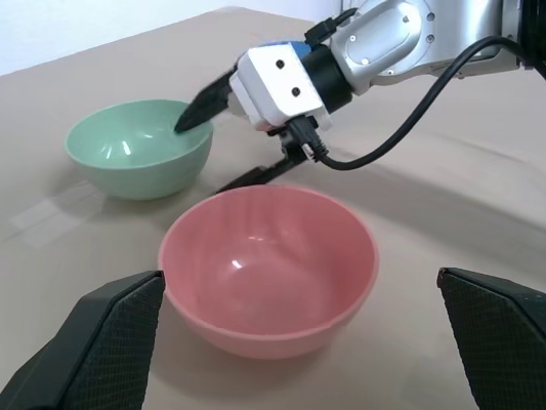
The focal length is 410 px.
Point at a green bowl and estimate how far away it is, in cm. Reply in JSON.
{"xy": [125, 148], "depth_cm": 40.1}
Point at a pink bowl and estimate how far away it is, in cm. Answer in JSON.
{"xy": [270, 267], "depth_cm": 29.5}
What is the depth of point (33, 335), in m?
0.262
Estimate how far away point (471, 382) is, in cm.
8.7
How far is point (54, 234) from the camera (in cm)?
33.6
